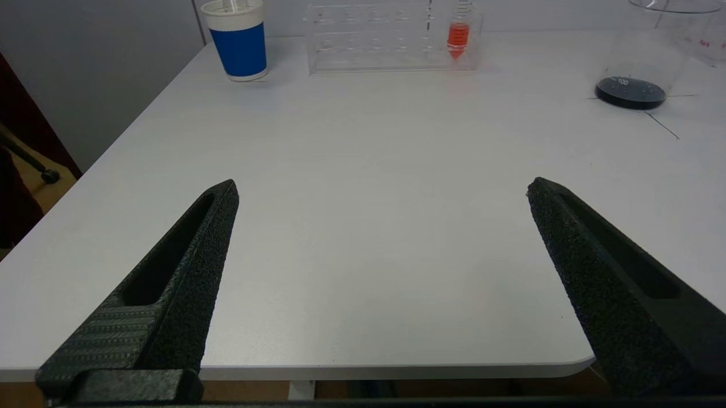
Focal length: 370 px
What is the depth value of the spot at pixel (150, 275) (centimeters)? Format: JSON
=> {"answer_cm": 8.2}
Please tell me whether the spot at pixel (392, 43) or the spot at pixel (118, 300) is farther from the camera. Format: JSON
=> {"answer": "spot at pixel (392, 43)"}
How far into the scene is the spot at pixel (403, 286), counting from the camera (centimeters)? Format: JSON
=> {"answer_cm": 24.8}
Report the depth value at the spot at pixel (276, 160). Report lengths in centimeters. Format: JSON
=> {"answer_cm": 36.2}
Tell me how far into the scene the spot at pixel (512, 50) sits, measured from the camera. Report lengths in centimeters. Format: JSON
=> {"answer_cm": 58.2}
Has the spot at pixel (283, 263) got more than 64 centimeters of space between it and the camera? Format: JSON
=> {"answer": false}
